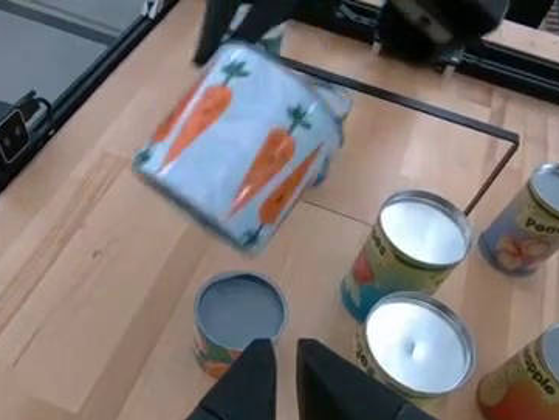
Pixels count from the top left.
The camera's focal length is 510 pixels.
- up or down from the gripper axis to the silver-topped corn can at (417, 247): down
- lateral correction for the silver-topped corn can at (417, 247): right
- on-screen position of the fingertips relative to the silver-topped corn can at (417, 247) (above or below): below
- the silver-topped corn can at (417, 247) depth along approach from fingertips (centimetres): 23.4
